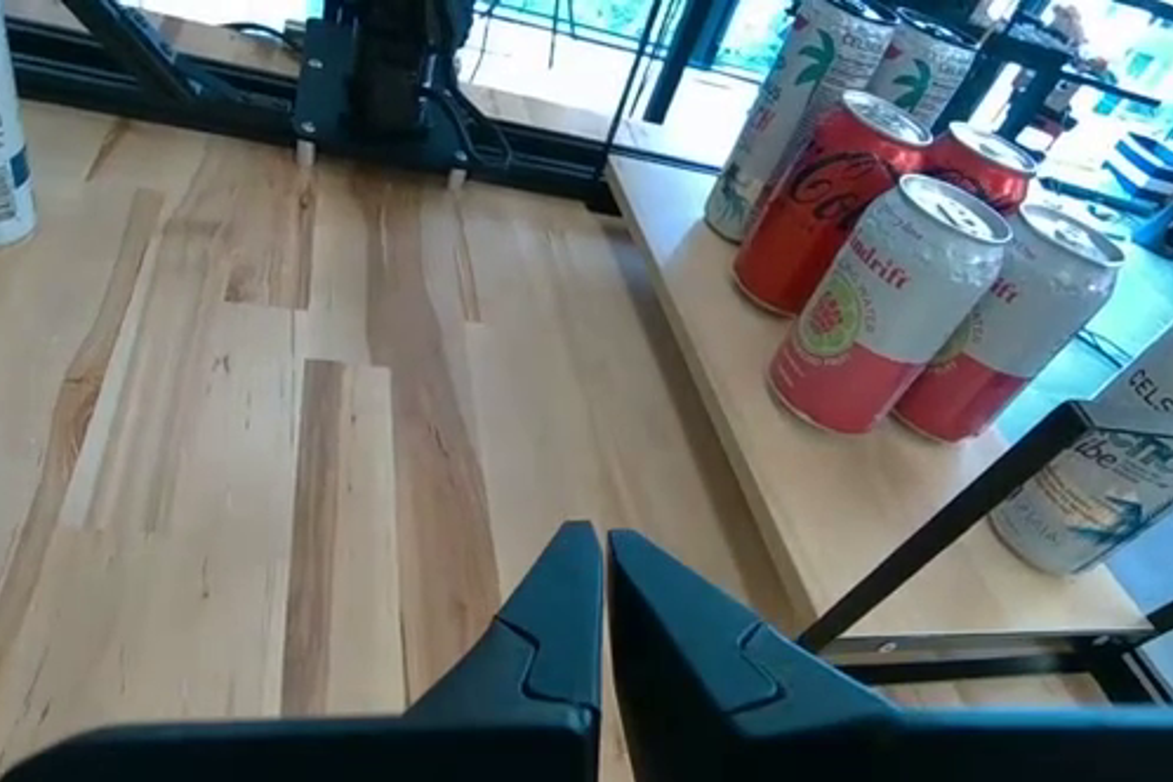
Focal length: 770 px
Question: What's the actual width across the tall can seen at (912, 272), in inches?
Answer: 2.4

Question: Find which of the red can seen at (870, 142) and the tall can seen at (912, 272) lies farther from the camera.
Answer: red can

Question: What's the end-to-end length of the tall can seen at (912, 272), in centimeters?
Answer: 12.5

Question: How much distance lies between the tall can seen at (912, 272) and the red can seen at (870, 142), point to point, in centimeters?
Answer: 10.1

